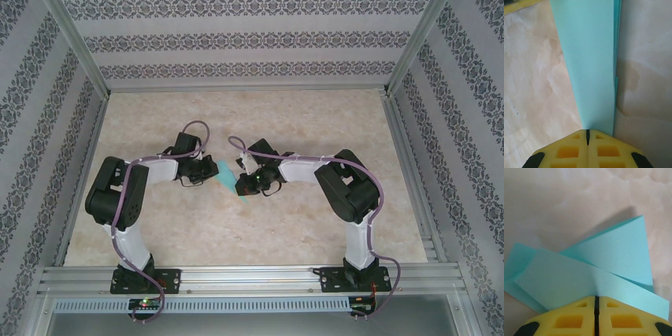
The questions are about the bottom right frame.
Question: Straight-line distance, gripper fingertips to the folded teal paper sheet at [603, 261]?
Answer: 0.9 inches

